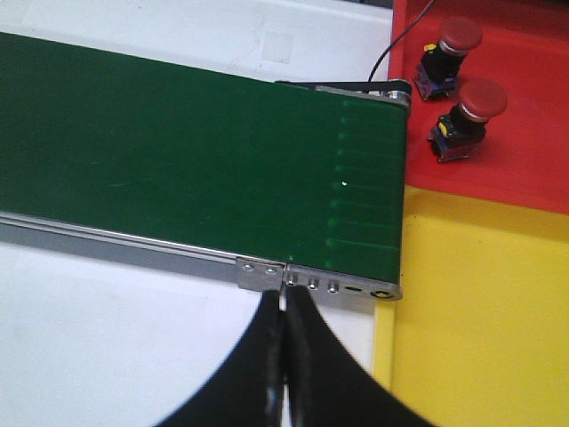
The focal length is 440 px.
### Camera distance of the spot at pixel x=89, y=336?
328 mm

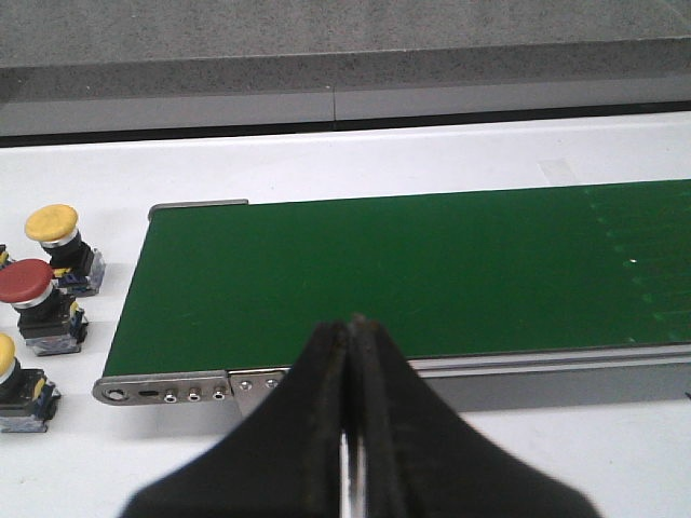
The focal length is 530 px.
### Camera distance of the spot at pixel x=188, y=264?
382 mm

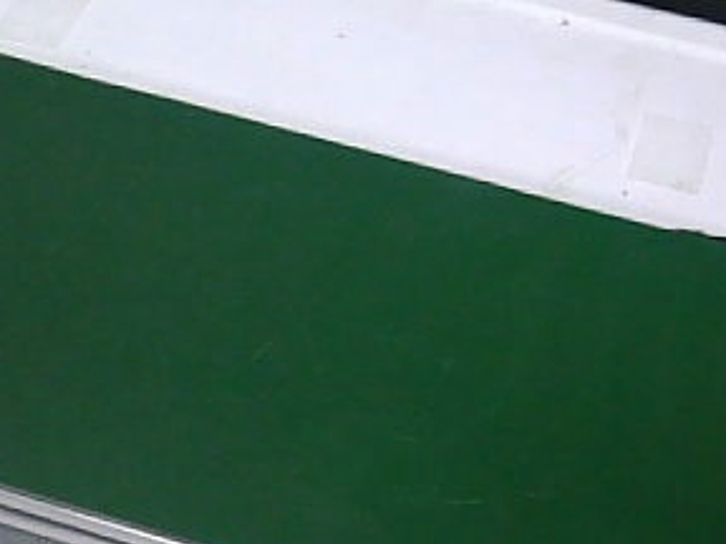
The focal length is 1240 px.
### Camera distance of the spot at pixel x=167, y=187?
401 mm

